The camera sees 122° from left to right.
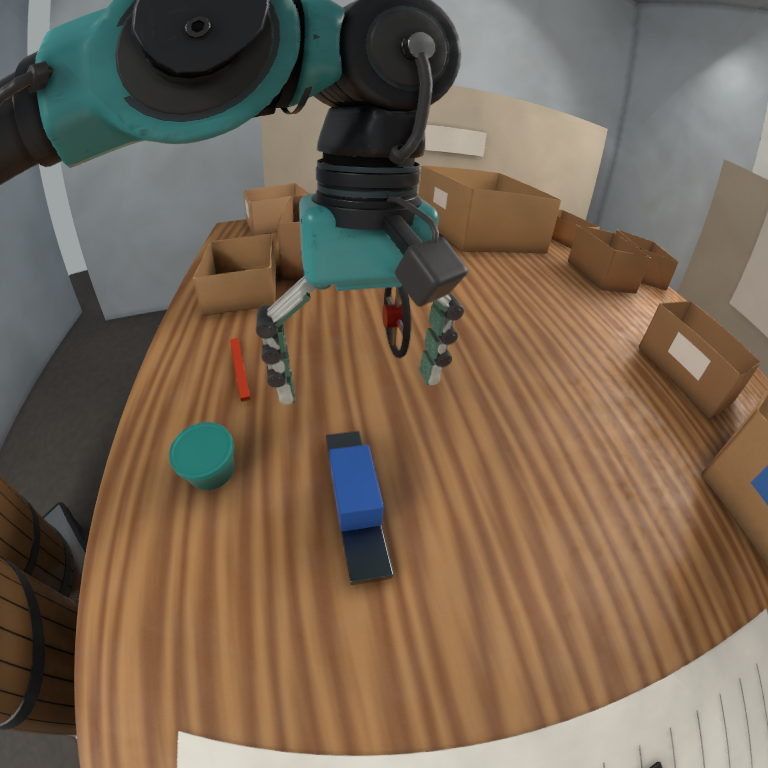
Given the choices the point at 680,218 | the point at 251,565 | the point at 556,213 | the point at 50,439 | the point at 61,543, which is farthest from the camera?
the point at 680,218

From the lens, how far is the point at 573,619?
333mm

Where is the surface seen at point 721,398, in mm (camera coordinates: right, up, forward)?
(755, -32, 557)

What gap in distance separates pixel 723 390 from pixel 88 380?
2.667 metres

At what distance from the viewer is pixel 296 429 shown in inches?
21.15

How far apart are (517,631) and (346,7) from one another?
0.544 m

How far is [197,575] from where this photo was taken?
0.354 m

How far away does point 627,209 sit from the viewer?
6.593ft

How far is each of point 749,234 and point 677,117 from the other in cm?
112.1

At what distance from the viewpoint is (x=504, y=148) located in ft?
4.931

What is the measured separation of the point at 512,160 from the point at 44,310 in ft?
9.969

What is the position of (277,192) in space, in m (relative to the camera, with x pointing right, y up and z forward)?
(-0.433, 0.778, 1.281)

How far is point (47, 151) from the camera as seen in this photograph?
84 millimetres

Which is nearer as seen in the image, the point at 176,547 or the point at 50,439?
the point at 176,547

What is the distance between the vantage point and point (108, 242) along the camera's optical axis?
170.1cm

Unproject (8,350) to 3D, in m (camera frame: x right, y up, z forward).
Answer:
(-2.188, 0.195, 1.276)

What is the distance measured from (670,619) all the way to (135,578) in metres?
0.711

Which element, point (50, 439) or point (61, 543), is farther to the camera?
point (50, 439)

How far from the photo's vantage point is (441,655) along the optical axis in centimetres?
31.1

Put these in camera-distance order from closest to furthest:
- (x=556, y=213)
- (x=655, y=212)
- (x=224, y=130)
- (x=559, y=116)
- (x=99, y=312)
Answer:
(x=224, y=130) < (x=556, y=213) < (x=559, y=116) < (x=655, y=212) < (x=99, y=312)

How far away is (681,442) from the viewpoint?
0.548m

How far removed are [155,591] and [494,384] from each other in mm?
626

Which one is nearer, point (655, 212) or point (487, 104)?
point (487, 104)
